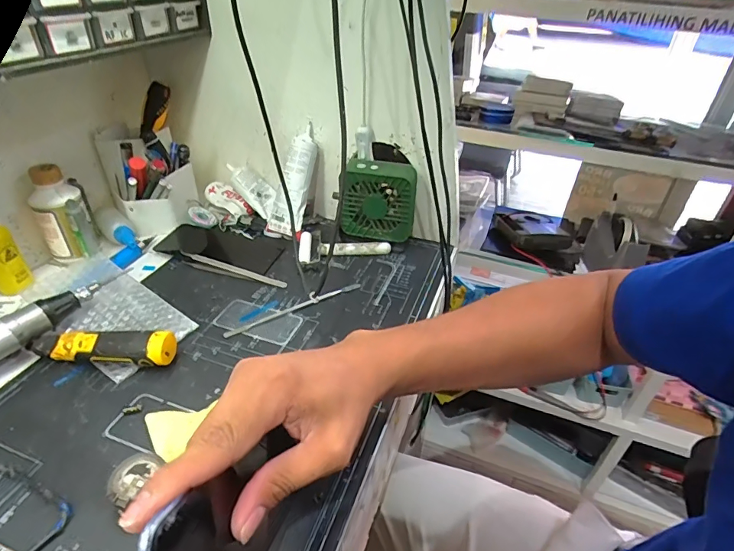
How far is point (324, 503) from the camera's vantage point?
0.318m

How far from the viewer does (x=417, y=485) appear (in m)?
0.554

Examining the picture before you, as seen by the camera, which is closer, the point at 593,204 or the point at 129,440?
the point at 129,440

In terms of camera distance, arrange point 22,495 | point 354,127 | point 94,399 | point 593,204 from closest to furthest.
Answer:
point 22,495 → point 94,399 → point 354,127 → point 593,204

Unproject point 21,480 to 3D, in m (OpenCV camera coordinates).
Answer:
(-0.258, 0.153, 0.325)

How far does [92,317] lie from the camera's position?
45.6 centimetres

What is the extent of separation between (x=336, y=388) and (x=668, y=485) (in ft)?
3.864

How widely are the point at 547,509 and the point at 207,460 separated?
456 mm

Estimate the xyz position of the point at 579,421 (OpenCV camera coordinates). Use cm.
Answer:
(47.0, 32.3, 96.4)

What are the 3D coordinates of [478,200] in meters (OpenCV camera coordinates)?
(0.264, -0.178, 1.030)

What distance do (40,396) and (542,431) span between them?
113.8 centimetres

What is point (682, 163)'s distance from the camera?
2.309 ft

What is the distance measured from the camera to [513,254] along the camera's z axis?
0.892m

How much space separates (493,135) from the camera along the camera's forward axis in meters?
0.737

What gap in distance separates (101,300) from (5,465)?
0.183 metres

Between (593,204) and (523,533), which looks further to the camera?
(593,204)

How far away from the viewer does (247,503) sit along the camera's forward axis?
9.20 inches

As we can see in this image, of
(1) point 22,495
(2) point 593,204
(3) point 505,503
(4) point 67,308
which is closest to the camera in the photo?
(1) point 22,495

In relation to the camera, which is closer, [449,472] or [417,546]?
[417,546]

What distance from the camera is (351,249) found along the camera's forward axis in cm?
57.6

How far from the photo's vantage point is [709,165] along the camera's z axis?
0.703 meters

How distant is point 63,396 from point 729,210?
1163mm

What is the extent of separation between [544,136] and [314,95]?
0.399 meters
